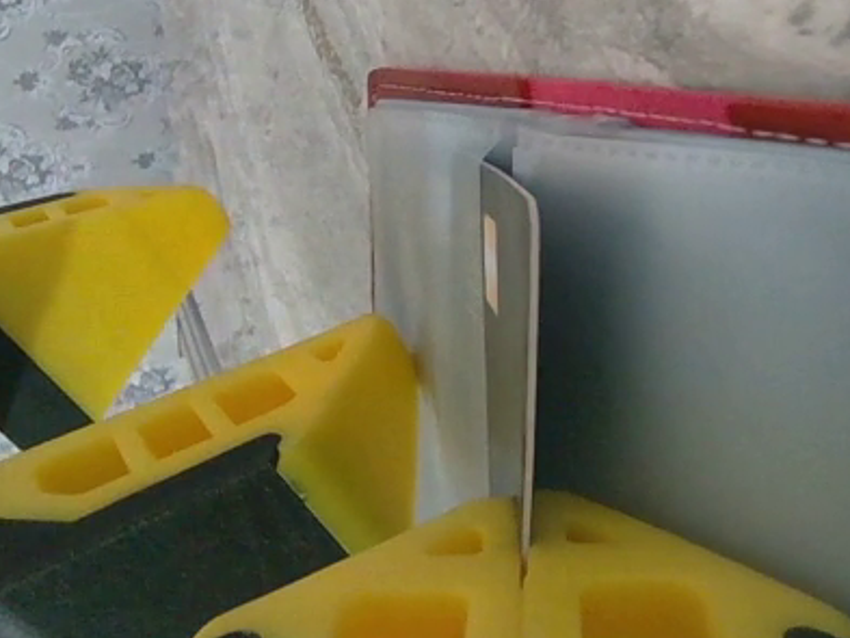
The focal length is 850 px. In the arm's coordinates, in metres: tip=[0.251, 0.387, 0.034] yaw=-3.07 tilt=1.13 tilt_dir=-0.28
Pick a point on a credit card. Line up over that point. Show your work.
Credit card: pixel (507, 347)
Where the gripper would land: (607, 514)
Error right in the image ~ -0.015 m
Error up in the image ~ 0.017 m
Image right, in the arm's axes = (cos(yaw), sin(yaw)) = (cos(-3.07), sin(-3.07)) = (-0.997, -0.072)
Image up, in the arm's axes = (-sin(yaw), cos(yaw)) = (0.072, -0.997)
Move = error right * image right + error up * image up = -0.015 * (-0.997, -0.072) + 0.017 * (0.072, -0.997) = (0.016, -0.016) m
Goal = tip + move = (0.251, 0.387) + (0.016, -0.016) = (0.267, 0.371) m
Length of the move = sqrt(0.016**2 + (-0.016)**2) = 0.023 m
Lined up before the move (within 0.02 m)? 0.023 >= 0.02, so no
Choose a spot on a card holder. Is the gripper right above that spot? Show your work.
Card holder: pixel (792, 120)
Where the gripper would land: (607, 514)
Error right in the image ~ 0.023 m
Error up in the image ~ 0.045 m
Image right, in the arm's axes = (cos(yaw), sin(yaw)) = (cos(-3.07), sin(-3.07)) = (-0.997, -0.072)
Image up, in the arm's axes = (-sin(yaw), cos(yaw)) = (0.072, -0.997)
Move = error right * image right + error up * image up = 0.023 * (-0.997, -0.072) + 0.045 * (0.072, -0.997) = (-0.020, -0.047) m
Goal = tip + move = (0.251, 0.387) + (-0.020, -0.047) = (0.231, 0.340) m
Length of the move = sqrt((-0.020)**2 + (-0.047)**2) = 0.051 m
Lined up (within 0.02 m)? 0.051 >= 0.02, so no
